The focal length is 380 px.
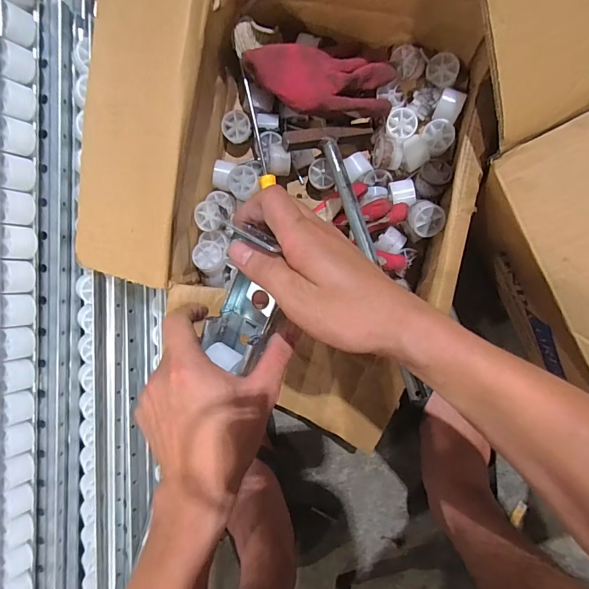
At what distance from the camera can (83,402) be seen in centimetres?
46.8

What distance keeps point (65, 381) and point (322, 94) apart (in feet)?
1.43

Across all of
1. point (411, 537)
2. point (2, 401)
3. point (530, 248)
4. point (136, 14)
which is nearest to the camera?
point (530, 248)

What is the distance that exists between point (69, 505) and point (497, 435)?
504 millimetres

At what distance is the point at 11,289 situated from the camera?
40.6 cm

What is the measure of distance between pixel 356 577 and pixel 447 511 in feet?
0.71

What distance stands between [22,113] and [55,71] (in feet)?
0.20

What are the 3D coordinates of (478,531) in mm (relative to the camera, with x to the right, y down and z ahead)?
(166, 214, 347)

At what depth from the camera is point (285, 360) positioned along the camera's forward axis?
0.28m

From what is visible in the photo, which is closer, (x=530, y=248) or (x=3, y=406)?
(x=530, y=248)

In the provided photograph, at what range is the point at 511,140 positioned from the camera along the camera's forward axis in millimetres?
328

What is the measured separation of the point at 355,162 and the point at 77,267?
348 millimetres

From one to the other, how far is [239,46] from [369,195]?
0.21 meters

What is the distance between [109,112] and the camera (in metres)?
0.39

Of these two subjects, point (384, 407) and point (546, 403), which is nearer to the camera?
point (546, 403)

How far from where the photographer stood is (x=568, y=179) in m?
0.32

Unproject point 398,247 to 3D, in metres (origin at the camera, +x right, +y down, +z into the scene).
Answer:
(0.120, -0.054, 0.441)

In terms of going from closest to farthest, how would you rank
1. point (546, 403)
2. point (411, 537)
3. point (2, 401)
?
point (546, 403)
point (2, 401)
point (411, 537)

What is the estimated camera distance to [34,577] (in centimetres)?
45.8

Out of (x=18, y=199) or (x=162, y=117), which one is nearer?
(x=162, y=117)

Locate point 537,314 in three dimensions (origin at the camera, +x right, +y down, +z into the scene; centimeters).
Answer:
(23.0, 1.9, 36.4)

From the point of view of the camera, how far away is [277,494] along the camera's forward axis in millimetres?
473

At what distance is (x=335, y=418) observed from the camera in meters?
0.43
